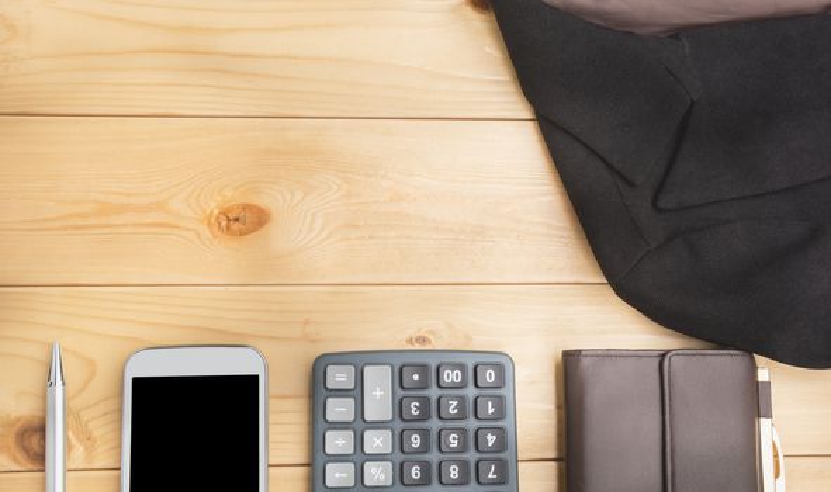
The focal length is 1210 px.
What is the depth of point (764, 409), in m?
0.62
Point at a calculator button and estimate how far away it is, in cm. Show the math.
Location: (377, 392)
Edges: (377, 366), (378, 421)
Apparent size = sqrt((378 - 377)^2 + (421 - 366)^2) = 55 px
Real size: about 2.8 cm
Distance = focal length * real size / apparent size = 1210 * 2.8 / 55 = 61.6 cm
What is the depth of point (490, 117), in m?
0.64
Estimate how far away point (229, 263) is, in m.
0.63
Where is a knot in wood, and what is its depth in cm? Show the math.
Location: (239, 219)
Edges: (211, 224), (269, 215)
Apparent size = sqrt((269 - 211)^2 + (224 - 215)^2) = 59 px
Real size: about 3.0 cm
Distance = focal length * real size / apparent size = 1210 * 3.0 / 59 = 61.5 cm
